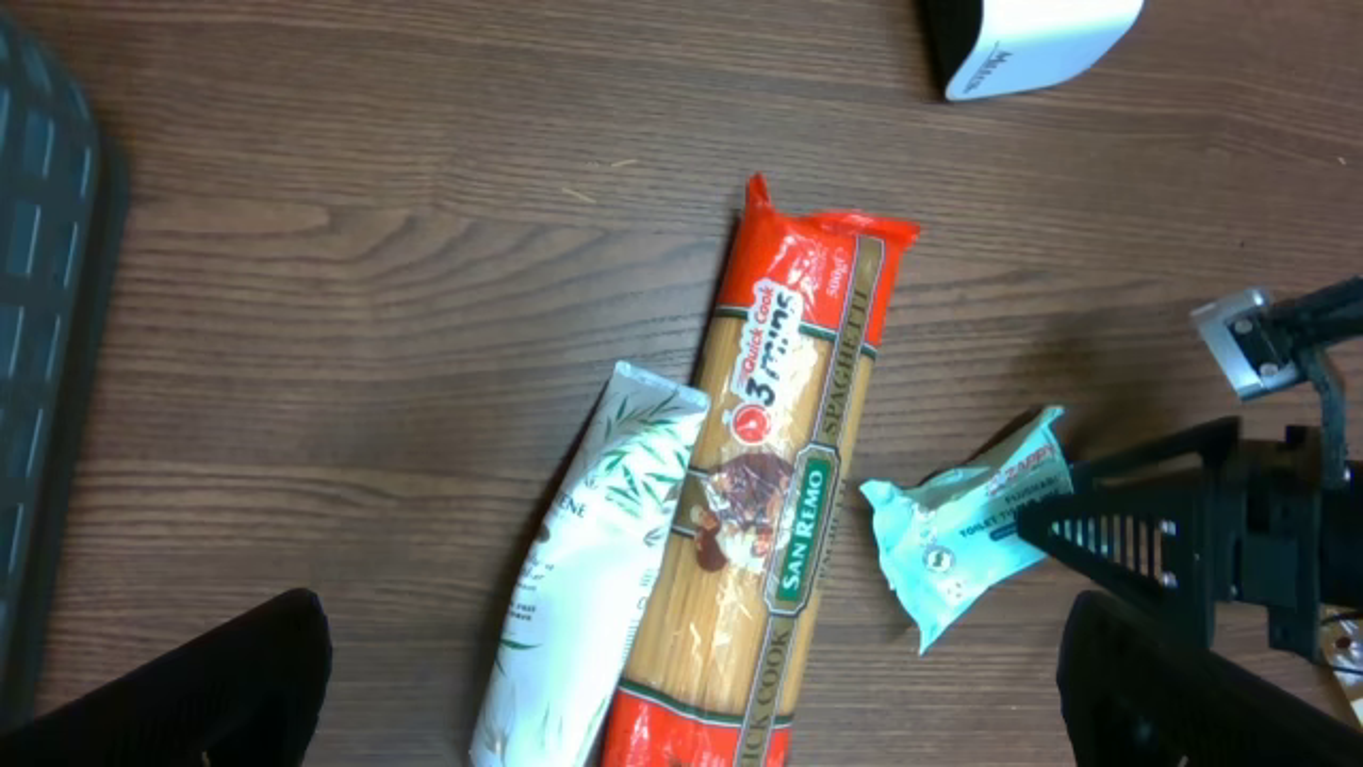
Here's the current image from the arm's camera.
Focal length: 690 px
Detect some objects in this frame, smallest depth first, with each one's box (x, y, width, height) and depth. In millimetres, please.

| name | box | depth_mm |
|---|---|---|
| white tube | [471, 362, 238, 405] | 295 |
| red spaghetti package | [603, 177, 315, 590] | 311 |

